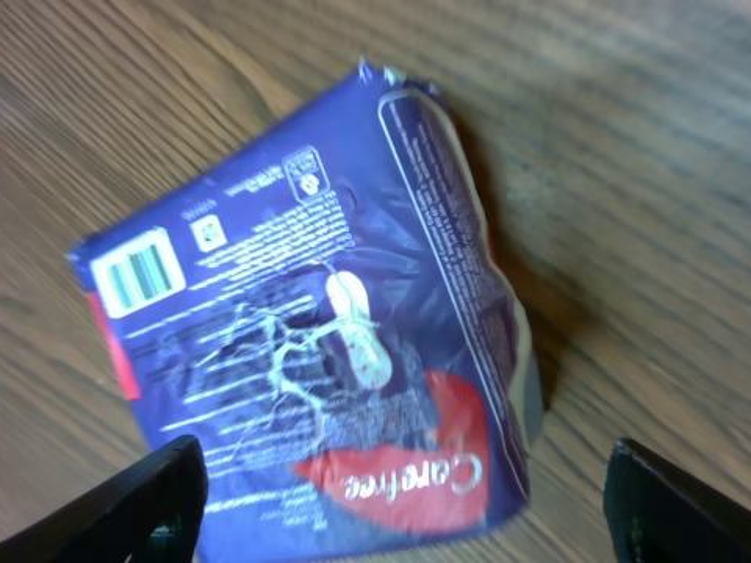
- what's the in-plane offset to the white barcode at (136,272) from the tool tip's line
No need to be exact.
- left: 8 cm, up: 1 cm
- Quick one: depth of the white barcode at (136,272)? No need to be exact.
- around 15 cm
